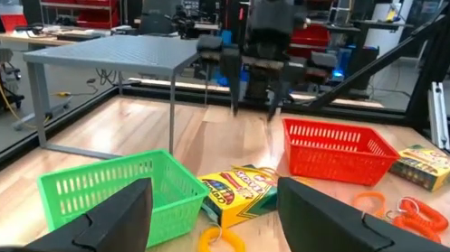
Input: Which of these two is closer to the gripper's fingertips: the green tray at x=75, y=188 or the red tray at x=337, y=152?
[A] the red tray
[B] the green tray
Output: [B] the green tray
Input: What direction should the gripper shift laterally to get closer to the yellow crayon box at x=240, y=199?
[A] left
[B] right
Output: [B] right
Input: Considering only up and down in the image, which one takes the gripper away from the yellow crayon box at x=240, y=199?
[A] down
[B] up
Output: [B] up
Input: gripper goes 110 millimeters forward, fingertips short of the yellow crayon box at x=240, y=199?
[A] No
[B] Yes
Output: [B] Yes
